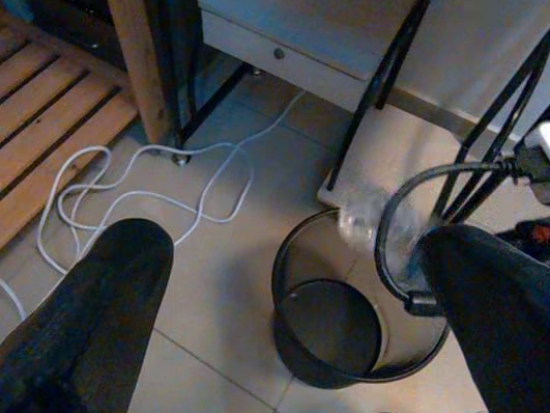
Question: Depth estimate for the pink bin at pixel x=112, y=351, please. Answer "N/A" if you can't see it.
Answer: N/A

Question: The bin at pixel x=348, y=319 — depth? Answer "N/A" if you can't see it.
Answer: roughly 798 mm

